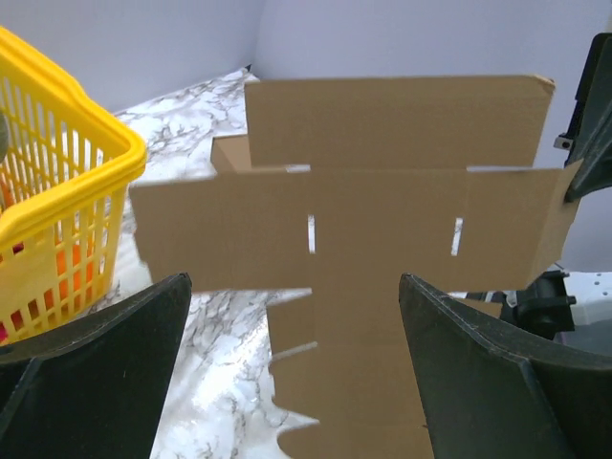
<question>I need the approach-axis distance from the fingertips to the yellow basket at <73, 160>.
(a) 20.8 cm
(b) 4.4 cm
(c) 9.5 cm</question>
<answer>a</answer>
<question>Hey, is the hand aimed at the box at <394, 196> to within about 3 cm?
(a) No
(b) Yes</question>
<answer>a</answer>
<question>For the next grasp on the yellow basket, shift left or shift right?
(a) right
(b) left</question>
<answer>b</answer>
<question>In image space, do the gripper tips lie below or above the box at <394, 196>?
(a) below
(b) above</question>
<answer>a</answer>
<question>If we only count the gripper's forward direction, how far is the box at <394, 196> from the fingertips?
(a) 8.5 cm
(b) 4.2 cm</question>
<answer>a</answer>
